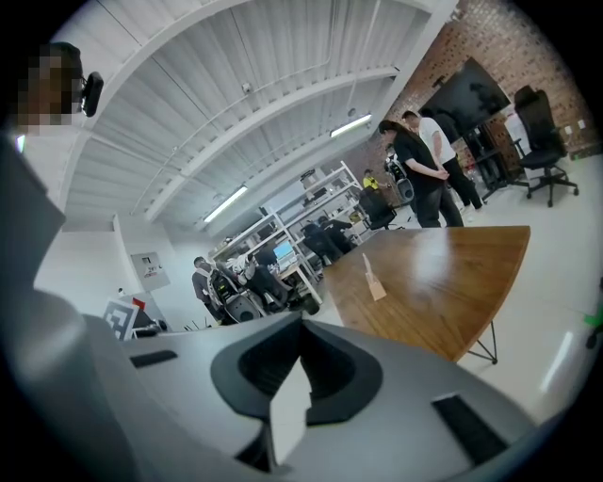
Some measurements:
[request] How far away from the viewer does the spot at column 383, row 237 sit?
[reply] Roughly 0.91 metres.
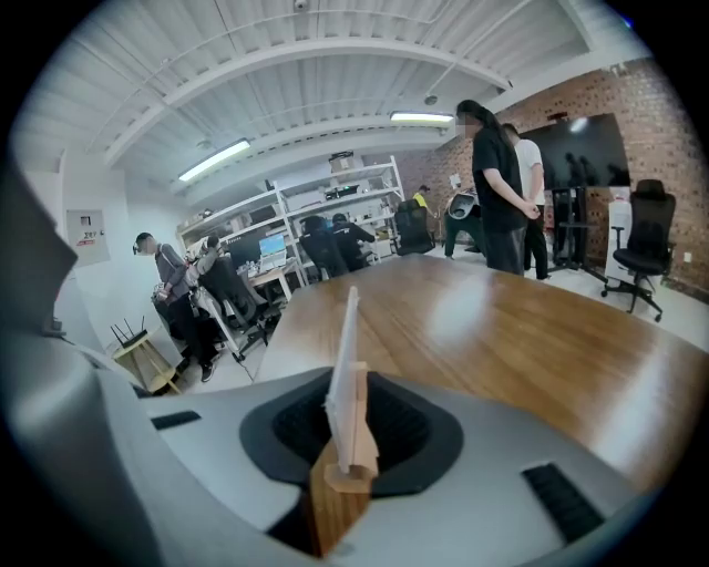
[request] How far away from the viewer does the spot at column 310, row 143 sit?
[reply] Roughly 2.57 metres.
